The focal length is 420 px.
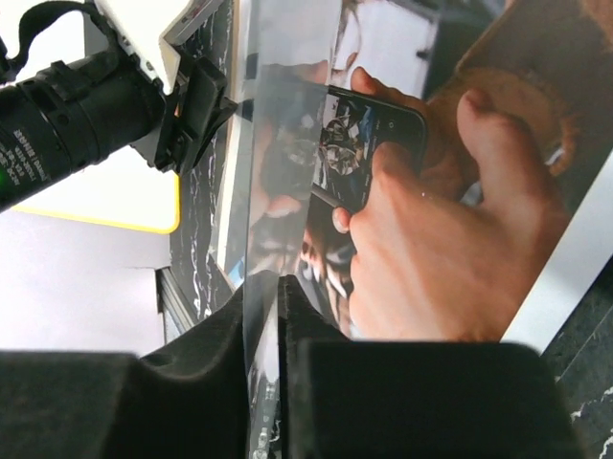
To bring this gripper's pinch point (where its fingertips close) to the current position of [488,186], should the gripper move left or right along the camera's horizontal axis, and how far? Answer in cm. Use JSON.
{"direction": "right", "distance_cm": 9.0}

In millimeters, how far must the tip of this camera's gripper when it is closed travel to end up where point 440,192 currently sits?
98

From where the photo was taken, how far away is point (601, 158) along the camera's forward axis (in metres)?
0.142

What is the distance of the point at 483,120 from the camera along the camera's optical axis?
0.174 meters

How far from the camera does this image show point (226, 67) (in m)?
0.369

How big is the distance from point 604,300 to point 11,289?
0.697 metres

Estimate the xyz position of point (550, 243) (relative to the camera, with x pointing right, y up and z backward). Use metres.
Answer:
(0.092, -0.005, -0.160)

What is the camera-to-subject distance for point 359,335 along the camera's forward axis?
0.268 meters

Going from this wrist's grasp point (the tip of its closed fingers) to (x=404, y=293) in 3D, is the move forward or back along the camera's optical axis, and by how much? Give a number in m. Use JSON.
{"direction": "forward", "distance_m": 0.080}

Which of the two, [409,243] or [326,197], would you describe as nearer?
[409,243]

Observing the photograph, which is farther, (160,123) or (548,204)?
(160,123)

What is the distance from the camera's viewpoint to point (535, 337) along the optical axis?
0.171 m

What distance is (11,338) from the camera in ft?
2.043

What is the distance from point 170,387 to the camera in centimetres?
4.3

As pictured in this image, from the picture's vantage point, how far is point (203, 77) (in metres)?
0.250

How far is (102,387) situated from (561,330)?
178 millimetres

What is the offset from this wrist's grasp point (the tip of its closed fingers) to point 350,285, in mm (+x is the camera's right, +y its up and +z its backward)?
(42, -17, -120)

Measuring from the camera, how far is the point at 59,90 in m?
0.214

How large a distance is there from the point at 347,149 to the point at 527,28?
0.113 meters

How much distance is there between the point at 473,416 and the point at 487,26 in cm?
17.5

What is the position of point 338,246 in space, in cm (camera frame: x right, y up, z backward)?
(2.0, -1.1, -27.1)

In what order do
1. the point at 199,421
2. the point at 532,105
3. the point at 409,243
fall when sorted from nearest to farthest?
the point at 199,421 < the point at 532,105 < the point at 409,243

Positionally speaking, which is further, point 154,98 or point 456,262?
point 154,98

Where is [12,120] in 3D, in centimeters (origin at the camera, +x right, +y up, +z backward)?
(-14.8, 5.5, -20.1)

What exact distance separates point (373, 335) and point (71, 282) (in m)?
0.558

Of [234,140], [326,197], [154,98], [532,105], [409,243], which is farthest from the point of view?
[234,140]
